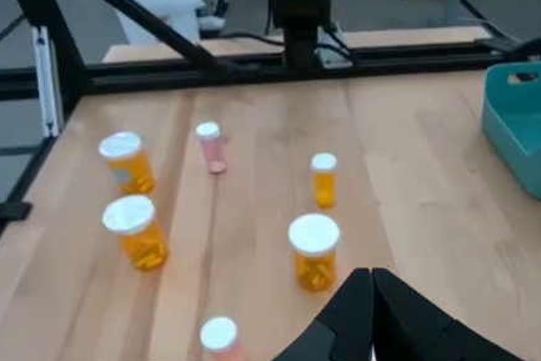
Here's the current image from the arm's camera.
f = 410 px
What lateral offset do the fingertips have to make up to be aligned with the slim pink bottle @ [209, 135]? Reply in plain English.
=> Seen from the wrist camera, the slim pink bottle @ [209, 135] is offset from the fingertips by 15.2 cm left.
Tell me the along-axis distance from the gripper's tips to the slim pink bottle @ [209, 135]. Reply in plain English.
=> Along where the gripper points, the separation between its tips and the slim pink bottle @ [209, 135] is 37.8 cm.
